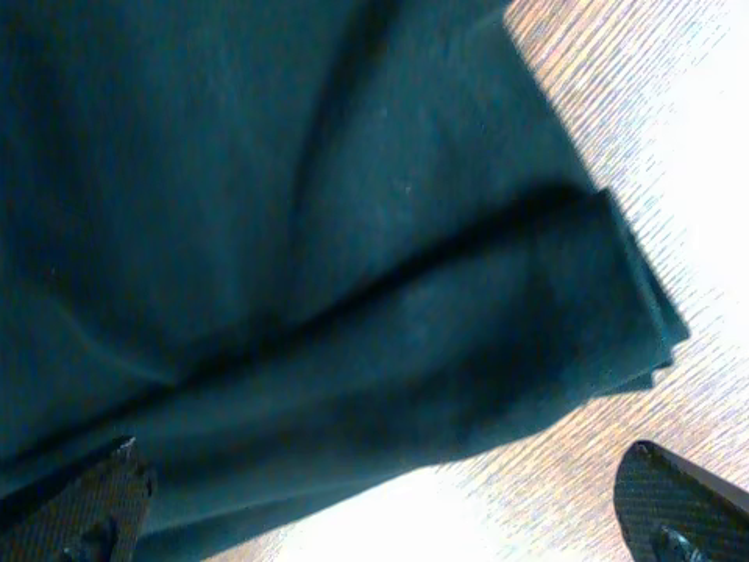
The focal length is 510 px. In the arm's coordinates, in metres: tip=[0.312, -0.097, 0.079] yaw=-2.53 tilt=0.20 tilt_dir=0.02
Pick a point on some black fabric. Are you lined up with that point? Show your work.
Black fabric: at (264, 255)
Going straight down, the gripper lands at: (425, 304)
Gap right in the image ≈ -0.058 m
Gap up in the image ≈ 0.014 m
Image right, in the arm's axes = (cos(yaw), sin(yaw)) = (cos(-2.53), sin(-2.53)) = (-0.819, -0.574)
Image up, in the arm's axes = (-sin(yaw), cos(yaw)) = (0.574, -0.819)
Move = gap right * image right + gap up * image up = -0.058 * (-0.819, -0.574) + 0.014 * (0.574, -0.819) = (0.056, 0.022) m
Goal = tip + move = (0.312, -0.097) + (0.056, 0.022) = (0.368, -0.075) m
Distance to move = sqrt(0.056^2 + 0.022^2) = 0.060 m
Lined up (within 0.02 m)? 0.060 >= 0.02, so no
